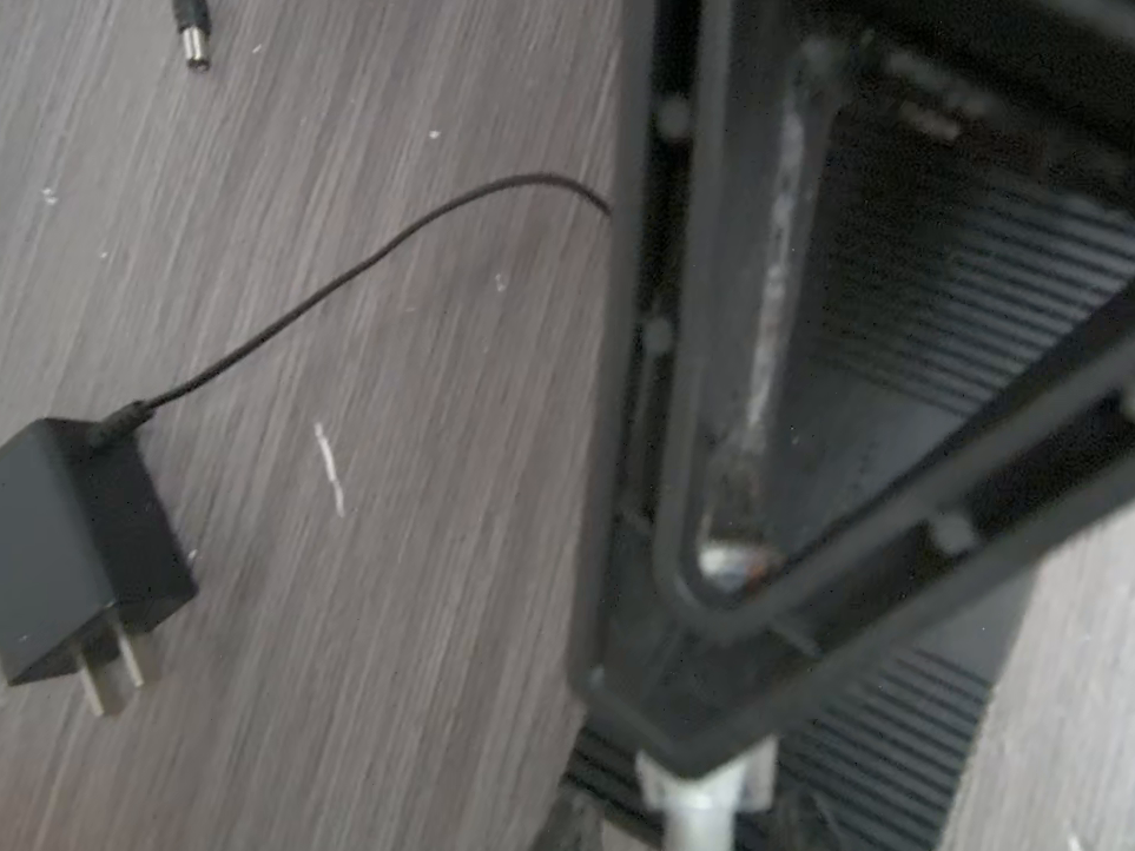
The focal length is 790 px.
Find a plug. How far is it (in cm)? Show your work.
Pixel: (81, 576)
Opposite edges: (20, 433), (114, 667)
Size in pixels = √((114 − 20)² + (667 − 433)²) = 252 px
Physical size ≈ 5.8 cm
Distance from the camera = focal length × physical size ÷ size in pixels = 790 × 5.8 ÷ 252 = 18.2 cm
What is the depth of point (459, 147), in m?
0.204
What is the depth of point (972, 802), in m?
0.158
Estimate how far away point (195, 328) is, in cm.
21.5
